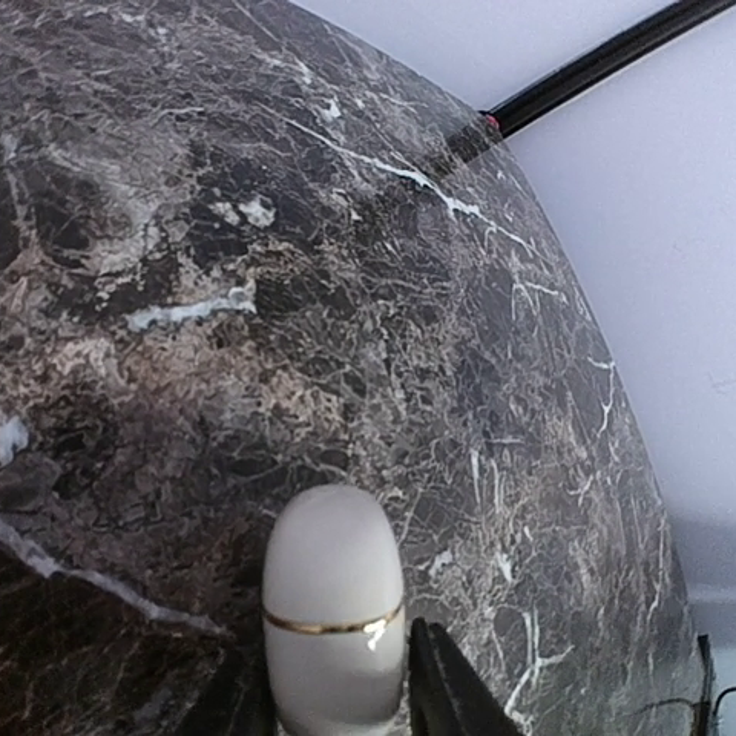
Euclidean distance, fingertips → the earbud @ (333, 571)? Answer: 3.4 cm
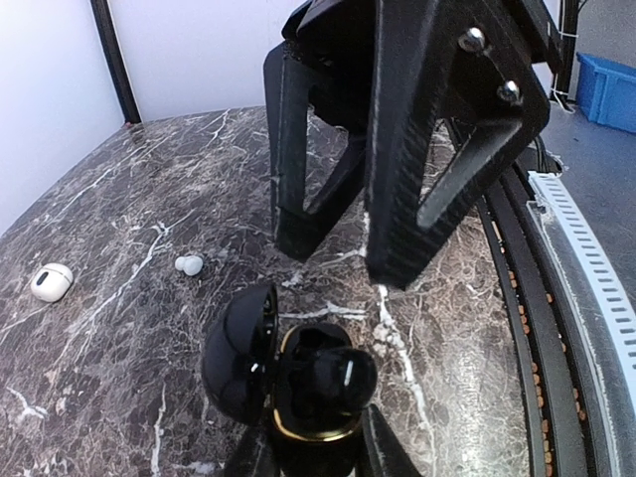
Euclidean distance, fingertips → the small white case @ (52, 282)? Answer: 32.7 cm
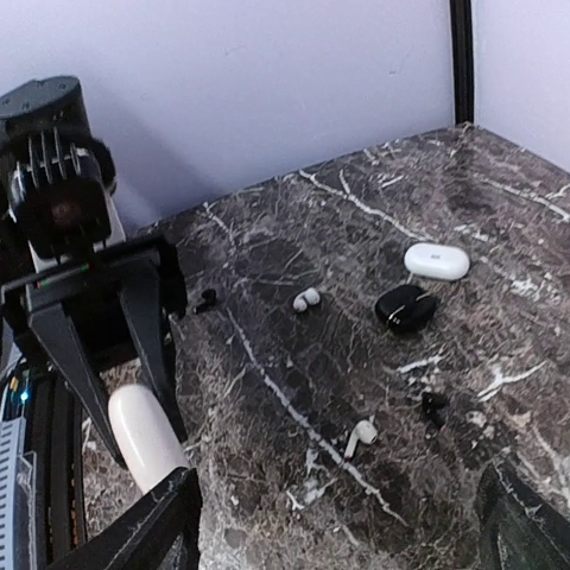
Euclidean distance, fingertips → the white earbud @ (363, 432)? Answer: 20.2 cm
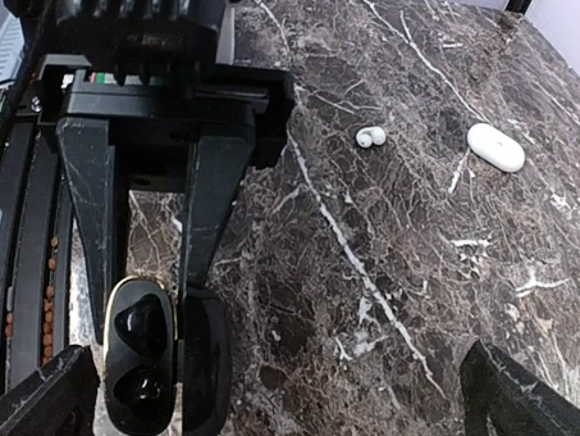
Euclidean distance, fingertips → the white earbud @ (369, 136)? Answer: 32.4 cm
